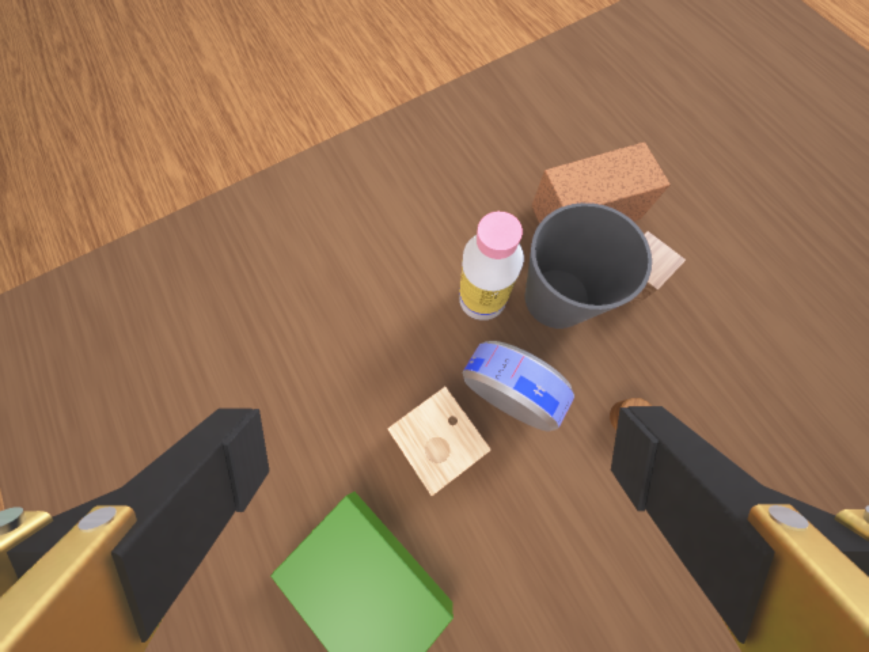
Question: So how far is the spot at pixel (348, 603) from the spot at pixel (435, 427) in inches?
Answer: 5.5 inches

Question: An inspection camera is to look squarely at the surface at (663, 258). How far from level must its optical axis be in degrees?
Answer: 90 degrees

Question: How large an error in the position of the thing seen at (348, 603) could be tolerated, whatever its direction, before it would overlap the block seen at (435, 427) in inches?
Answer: 1.9 inches

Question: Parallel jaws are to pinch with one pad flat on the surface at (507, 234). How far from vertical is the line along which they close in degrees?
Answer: 0 degrees

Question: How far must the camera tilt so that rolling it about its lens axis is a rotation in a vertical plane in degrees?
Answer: 72 degrees

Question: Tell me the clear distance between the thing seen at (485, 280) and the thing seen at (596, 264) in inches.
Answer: 0.2 inches

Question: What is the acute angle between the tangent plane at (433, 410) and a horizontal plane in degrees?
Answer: 0 degrees

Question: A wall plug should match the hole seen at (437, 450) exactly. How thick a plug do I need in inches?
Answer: 0.8 inches

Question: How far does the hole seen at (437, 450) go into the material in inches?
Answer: 0.2 inches

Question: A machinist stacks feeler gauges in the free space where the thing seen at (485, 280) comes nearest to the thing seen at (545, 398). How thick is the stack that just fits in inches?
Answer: 1.4 inches

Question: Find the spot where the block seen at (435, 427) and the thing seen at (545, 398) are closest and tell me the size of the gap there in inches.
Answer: 0.6 inches

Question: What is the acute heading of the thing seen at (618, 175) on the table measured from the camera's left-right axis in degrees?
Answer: 17 degrees

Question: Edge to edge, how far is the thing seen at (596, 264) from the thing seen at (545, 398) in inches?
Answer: 1.8 inches

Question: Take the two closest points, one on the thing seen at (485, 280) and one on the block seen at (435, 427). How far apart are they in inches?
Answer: 3.1 inches

